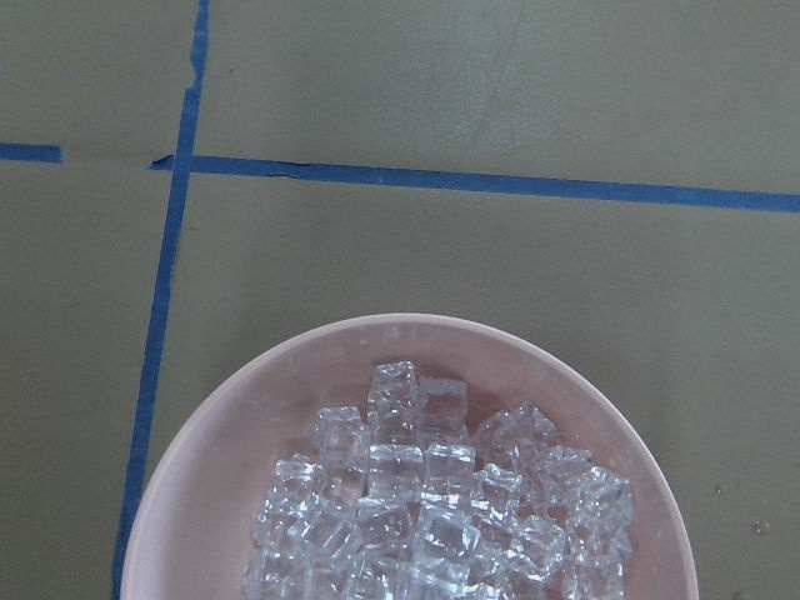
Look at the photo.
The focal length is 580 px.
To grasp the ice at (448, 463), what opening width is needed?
Approximately 21 millimeters
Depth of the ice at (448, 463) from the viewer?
Approximately 257 millimeters
